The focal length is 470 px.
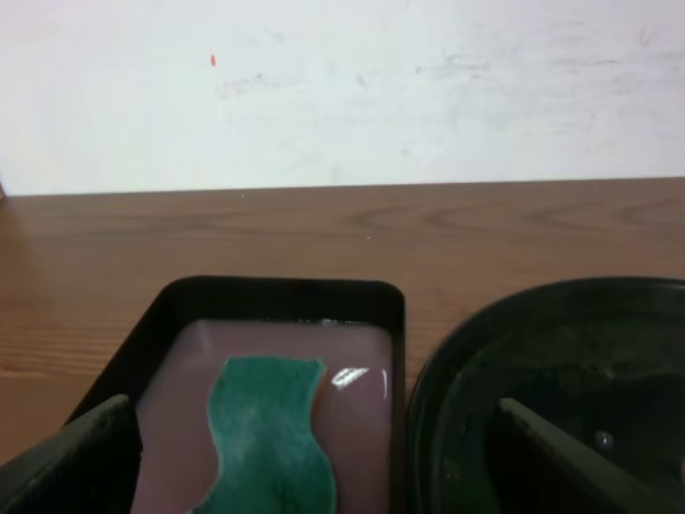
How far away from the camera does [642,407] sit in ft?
0.959

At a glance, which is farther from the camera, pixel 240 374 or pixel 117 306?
pixel 117 306

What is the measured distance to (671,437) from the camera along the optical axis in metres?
0.274

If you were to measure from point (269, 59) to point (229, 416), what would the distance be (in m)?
0.423

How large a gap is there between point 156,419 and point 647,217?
1.700 ft

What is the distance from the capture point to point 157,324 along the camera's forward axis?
1.125ft

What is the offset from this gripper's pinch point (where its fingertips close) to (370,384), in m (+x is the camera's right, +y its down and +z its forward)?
(0.026, 0.053, 0.221)

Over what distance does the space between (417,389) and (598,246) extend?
28.3 centimetres

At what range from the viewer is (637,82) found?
0.545 meters

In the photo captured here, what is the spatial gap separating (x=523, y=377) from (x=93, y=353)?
12.63 inches

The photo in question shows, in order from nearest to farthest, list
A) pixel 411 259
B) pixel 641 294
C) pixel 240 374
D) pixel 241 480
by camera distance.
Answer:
pixel 241 480, pixel 240 374, pixel 641 294, pixel 411 259

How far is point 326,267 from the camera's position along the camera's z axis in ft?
1.490

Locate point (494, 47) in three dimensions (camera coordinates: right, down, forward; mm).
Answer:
(169, -234, 528)

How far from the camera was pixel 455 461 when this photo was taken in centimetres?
26.1

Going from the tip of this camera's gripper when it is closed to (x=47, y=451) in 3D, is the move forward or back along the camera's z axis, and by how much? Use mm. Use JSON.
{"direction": "back", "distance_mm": 30}

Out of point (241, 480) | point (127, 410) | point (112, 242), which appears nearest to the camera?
point (127, 410)

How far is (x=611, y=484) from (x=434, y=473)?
0.210 m

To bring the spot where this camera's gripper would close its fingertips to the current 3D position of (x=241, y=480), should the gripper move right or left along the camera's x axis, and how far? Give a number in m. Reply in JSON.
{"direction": "left", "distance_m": 0.044}

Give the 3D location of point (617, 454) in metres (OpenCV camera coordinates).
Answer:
(0.152, 0.110, 0.266)

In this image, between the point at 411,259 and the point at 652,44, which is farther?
the point at 652,44

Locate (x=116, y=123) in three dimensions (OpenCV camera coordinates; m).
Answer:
(-0.296, -0.174, 0.585)

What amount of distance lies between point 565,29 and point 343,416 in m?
0.480

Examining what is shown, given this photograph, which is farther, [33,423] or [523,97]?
[523,97]

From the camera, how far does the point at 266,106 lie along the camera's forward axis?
1.862 feet

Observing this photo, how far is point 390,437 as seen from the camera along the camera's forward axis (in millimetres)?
280

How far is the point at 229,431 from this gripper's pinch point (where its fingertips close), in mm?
184

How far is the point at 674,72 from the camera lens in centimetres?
54.0
